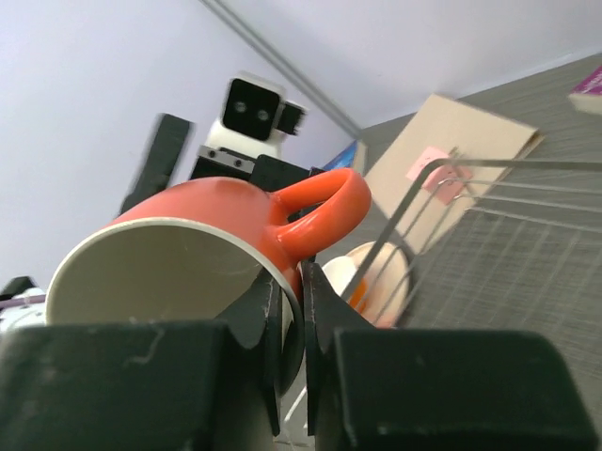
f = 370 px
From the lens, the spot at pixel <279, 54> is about 885 mm away.
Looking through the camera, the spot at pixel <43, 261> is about 700 mm away.
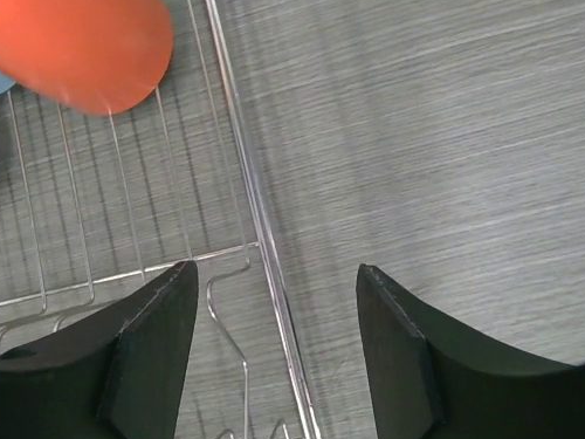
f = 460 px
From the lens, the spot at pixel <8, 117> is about 291 mm away.
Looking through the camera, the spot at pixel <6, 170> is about 290 mm away.
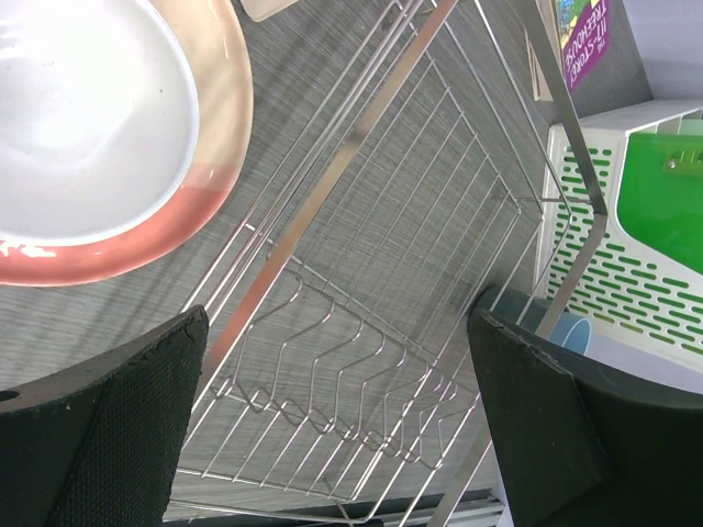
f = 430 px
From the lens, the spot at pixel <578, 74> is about 473 mm away.
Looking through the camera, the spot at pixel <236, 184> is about 294 mm away.
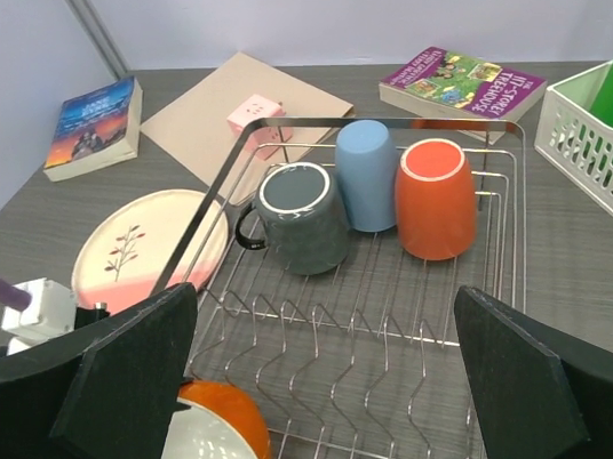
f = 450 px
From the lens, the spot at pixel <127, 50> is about 925 mm away.
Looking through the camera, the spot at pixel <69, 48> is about 854 mm away.
